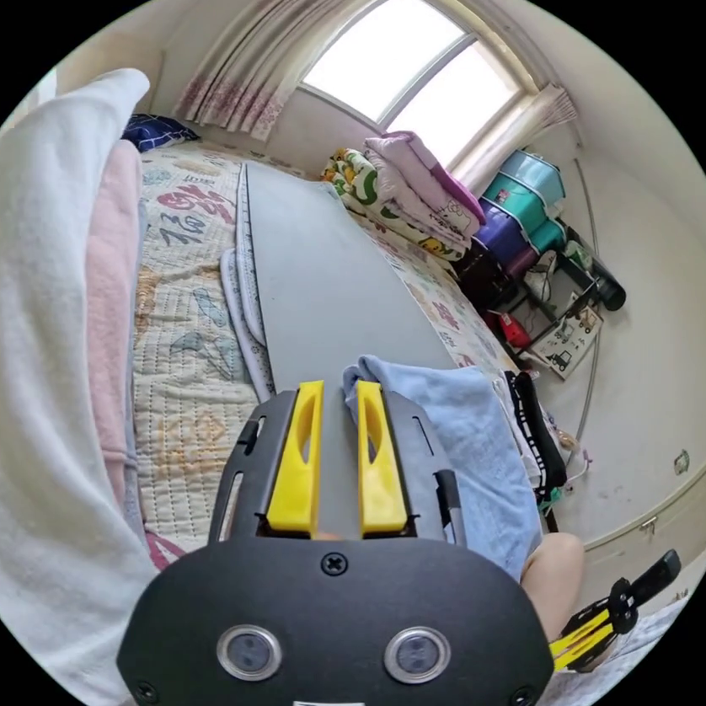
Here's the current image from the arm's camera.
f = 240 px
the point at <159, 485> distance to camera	14 cm.
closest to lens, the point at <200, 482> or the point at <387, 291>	The point at <200, 482>.
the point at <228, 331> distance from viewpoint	28 cm.
